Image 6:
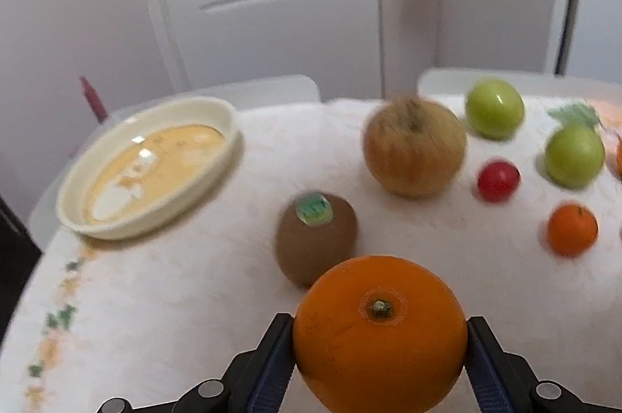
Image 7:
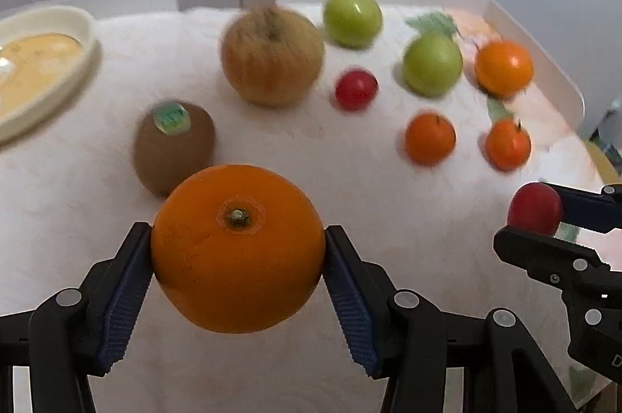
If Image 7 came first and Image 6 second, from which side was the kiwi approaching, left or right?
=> left
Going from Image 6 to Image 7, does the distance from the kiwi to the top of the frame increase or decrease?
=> decrease
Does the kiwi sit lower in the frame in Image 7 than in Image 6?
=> no
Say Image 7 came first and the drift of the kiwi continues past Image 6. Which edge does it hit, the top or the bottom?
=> the bottom
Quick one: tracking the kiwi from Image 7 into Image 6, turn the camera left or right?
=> right
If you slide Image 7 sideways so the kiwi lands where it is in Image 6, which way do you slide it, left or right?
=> right
